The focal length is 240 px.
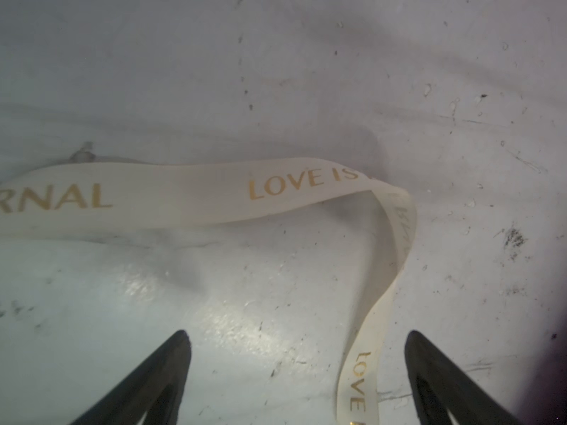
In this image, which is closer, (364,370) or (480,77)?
(480,77)

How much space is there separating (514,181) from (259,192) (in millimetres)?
158

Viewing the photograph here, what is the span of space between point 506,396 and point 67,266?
0.298 metres

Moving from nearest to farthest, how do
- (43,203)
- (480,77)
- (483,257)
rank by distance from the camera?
(43,203) < (480,77) < (483,257)

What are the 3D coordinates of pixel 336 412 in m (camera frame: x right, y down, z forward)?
(0.034, 0.117, 0.150)

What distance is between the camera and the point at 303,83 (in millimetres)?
109

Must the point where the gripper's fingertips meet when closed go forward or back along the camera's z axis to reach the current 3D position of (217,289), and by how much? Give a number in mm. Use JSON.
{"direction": "forward", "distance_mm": 27}

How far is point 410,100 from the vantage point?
119 millimetres

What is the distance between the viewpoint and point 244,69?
0.104 metres

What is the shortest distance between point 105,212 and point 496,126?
0.205 m

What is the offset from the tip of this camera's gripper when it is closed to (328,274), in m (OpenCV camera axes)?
(0.019, -0.018, 0.035)

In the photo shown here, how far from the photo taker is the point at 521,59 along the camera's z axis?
12.4 centimetres

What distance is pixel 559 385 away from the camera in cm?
18.8

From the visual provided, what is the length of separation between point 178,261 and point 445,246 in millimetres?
149

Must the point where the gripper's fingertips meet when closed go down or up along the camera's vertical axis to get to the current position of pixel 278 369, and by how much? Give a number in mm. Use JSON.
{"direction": "down", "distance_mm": 33}

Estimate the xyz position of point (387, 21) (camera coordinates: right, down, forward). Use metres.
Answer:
(0.050, -0.085, 0.109)

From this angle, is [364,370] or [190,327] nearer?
[190,327]

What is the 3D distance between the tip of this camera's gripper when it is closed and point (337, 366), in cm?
6.7

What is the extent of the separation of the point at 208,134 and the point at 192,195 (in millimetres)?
26

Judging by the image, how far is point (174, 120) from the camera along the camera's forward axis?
10.4 cm

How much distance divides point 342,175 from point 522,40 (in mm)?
127

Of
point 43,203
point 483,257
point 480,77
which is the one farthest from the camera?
point 483,257

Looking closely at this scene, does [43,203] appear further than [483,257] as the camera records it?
No

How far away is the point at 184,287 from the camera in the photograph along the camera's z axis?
0.118 meters

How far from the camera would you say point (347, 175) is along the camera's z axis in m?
0.115

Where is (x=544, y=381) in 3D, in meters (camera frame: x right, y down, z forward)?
(0.215, 0.130, 0.184)

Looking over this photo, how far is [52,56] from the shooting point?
0.093 metres
